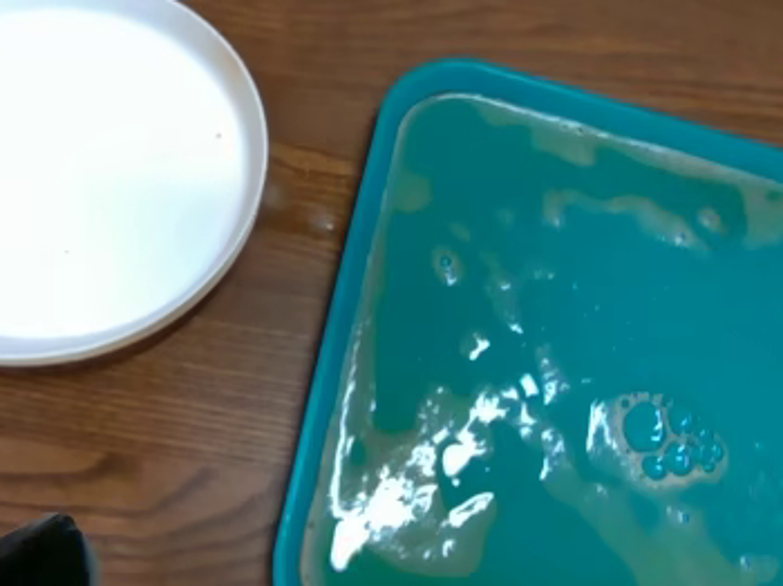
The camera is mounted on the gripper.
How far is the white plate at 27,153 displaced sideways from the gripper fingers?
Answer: 186 millimeters to the left
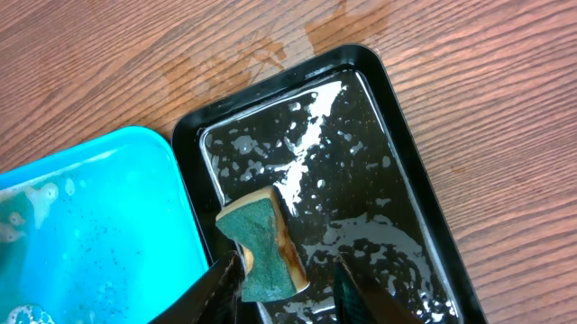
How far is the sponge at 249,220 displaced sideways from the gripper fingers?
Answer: 32 millimeters to the left
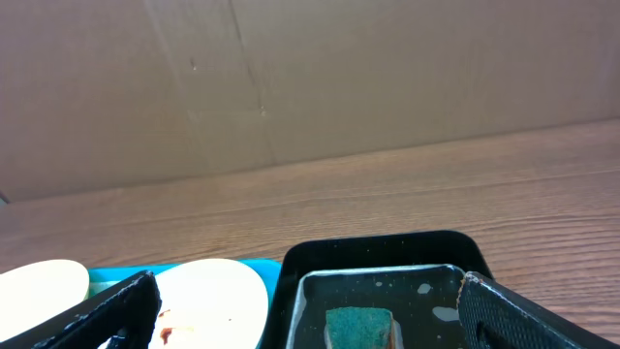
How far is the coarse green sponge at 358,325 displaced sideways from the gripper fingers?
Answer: 41 millimeters to the right
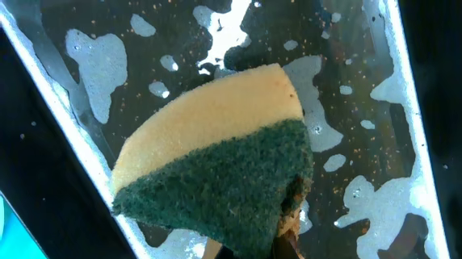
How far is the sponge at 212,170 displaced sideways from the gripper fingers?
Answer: 12 millimeters to the left
